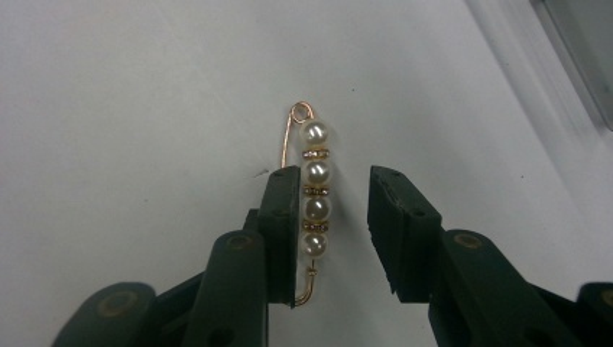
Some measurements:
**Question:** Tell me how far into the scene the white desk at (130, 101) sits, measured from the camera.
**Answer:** The white desk at (130, 101) has a depth from the camera of 4.5 in.

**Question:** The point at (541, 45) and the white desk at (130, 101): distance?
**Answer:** Between the point at (541, 45) and the white desk at (130, 101), the distance is 6.4 in.

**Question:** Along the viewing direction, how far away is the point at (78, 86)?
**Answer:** The camera sees the point at (78, 86) at a depth of 4.4 in.

